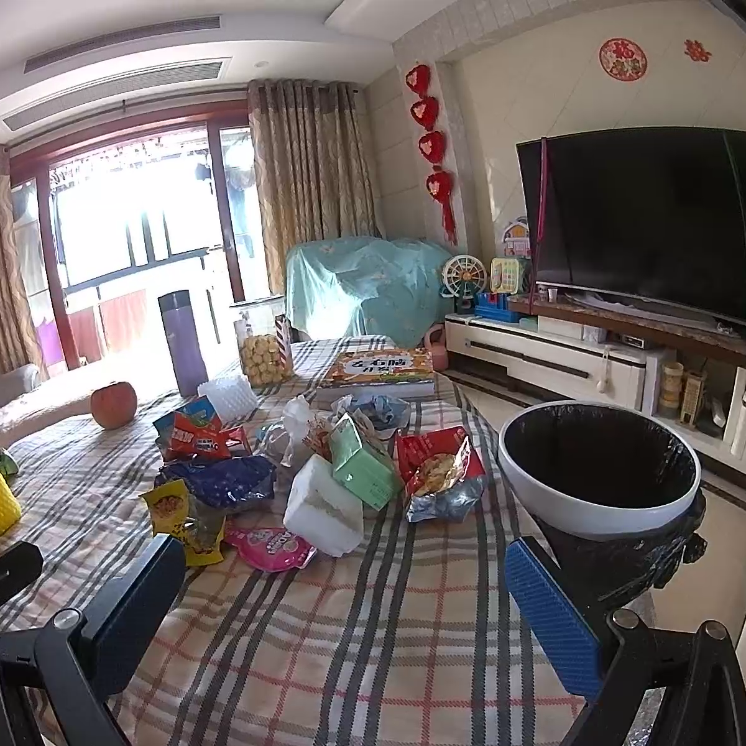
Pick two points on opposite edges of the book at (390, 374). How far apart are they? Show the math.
True size ≈ 15.9 cm
Edges: (323, 378), (433, 372)
Size in pixels = √((433 − 323)² + (378 − 372)²) = 110 px
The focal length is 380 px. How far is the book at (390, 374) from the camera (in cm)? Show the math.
Distance from the camera = focal length × true size / size in pixels = 380 × 15.9 / 110 = 54.9 cm
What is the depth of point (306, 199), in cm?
241.5
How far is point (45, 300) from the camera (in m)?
2.201
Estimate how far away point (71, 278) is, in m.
3.006
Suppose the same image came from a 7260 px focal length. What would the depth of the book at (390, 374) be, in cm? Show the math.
Distance from the camera = focal length × true size / size in pixels = 7260 × 15.9 / 110 = 1049.4 cm
